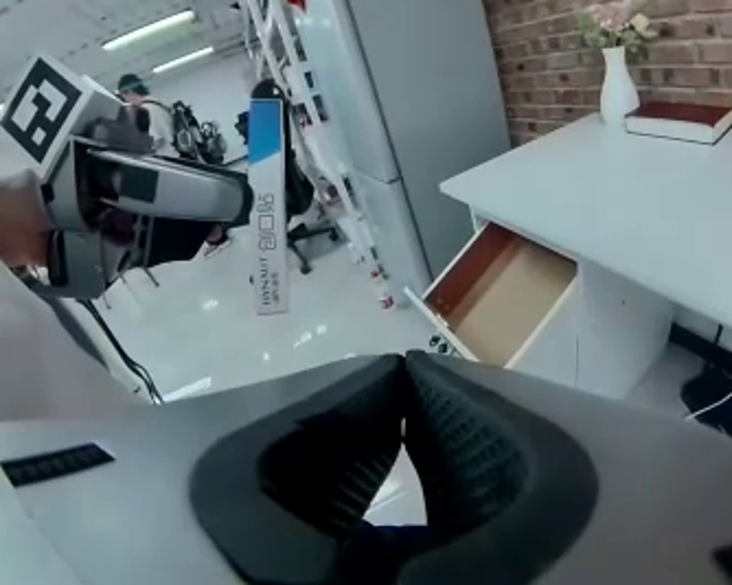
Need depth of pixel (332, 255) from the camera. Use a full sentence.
In this image, the depth of pixel (332, 255) is roughly 2.50 m.
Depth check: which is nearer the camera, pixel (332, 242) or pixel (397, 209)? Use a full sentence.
In this photo, of pixel (332, 242) and pixel (397, 209), the one closer to the camera is pixel (397, 209).
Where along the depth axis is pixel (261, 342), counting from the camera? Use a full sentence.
Pixel (261, 342) has a depth from the camera of 1.95 m.
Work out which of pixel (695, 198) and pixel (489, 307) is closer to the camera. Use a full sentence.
The nearer to the camera, of pixel (695, 198) and pixel (489, 307), is pixel (695, 198).
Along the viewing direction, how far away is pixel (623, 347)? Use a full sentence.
The camera is separated from pixel (623, 347) by 0.79 m.
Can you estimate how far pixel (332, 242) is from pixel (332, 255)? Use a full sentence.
The distance of pixel (332, 255) from pixel (332, 242) is about 0.22 m.
